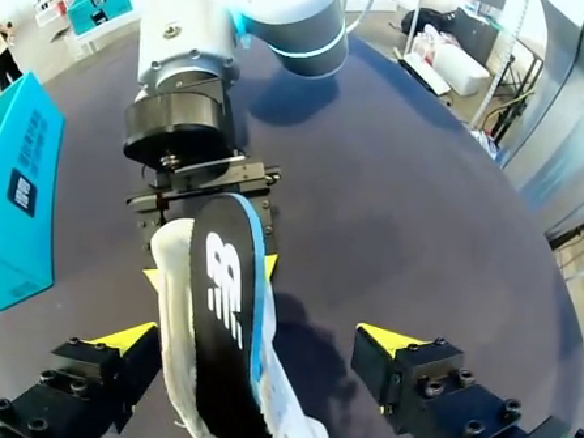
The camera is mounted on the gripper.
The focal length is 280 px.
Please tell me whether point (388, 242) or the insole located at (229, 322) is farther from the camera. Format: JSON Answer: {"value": "point (388, 242)"}
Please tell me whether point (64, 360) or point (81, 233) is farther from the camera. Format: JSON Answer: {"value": "point (81, 233)"}
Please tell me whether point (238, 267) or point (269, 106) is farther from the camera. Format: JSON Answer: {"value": "point (269, 106)"}
